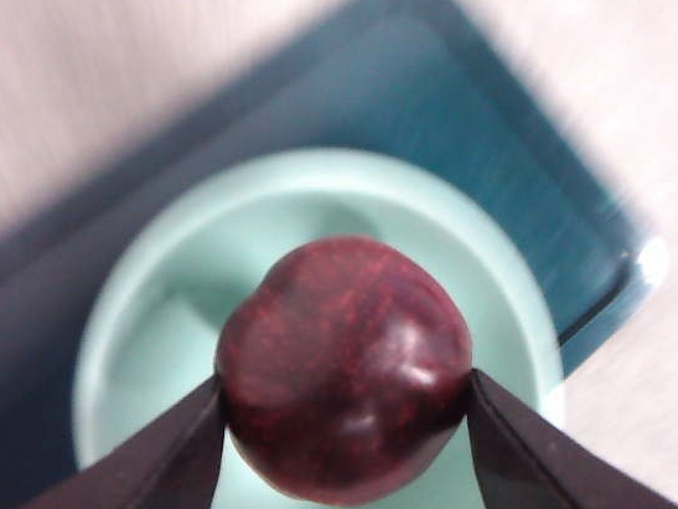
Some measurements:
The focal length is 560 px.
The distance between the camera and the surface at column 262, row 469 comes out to 11.0 cm.
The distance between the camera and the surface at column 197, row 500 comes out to 10.2 cm.
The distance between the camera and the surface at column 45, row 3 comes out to 21.6 cm.
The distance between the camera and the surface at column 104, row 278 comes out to 20.0 cm.
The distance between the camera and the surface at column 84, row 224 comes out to 20.2 cm.
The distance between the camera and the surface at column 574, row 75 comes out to 23.6 cm.
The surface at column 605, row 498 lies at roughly 7.4 cm from the camera.
